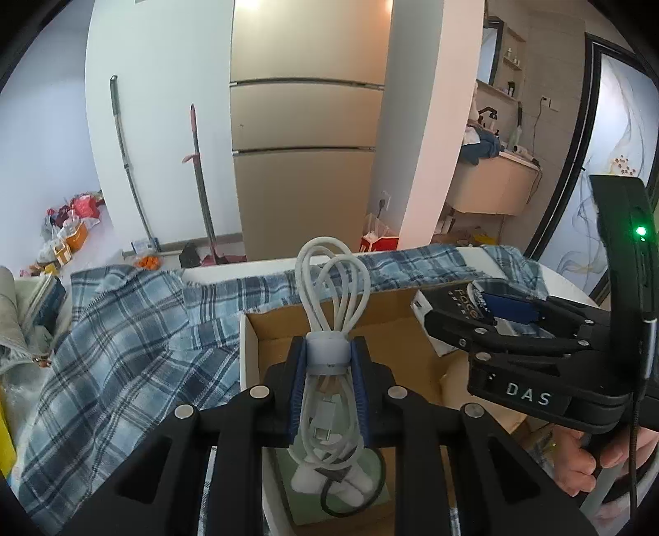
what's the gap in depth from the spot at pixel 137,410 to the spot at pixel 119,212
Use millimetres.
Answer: The depth offset of the spot at pixel 119,212 relative to the spot at pixel 137,410 is 1001mm.
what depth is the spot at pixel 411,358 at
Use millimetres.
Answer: Along the camera's viewing axis, the spot at pixel 411,358 is 221mm out.
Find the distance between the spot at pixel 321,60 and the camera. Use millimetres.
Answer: From the lens, the spot at pixel 321,60 is about 588mm away.
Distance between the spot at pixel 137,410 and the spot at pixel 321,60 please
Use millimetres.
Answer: Measured in 3D, the distance from the spot at pixel 137,410 to the spot at pixel 321,60 is 927mm.
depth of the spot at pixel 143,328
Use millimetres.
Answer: In camera coordinates, the spot at pixel 143,328 has a depth of 196mm.
